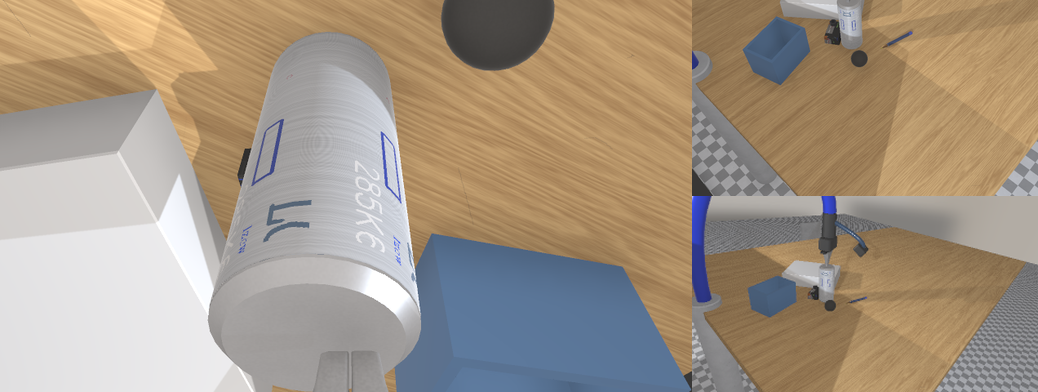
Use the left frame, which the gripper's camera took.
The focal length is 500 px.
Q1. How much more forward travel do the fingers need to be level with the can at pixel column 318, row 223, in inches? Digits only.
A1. 0.8

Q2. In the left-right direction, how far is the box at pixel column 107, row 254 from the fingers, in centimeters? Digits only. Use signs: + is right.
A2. -10.7

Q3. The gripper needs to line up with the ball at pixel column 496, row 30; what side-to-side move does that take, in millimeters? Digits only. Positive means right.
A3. +50

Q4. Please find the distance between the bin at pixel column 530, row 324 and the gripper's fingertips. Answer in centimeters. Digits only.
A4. 16.2

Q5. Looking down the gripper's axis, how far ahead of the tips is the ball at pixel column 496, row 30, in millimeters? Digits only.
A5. 98

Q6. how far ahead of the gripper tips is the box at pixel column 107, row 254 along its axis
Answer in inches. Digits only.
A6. 3.6

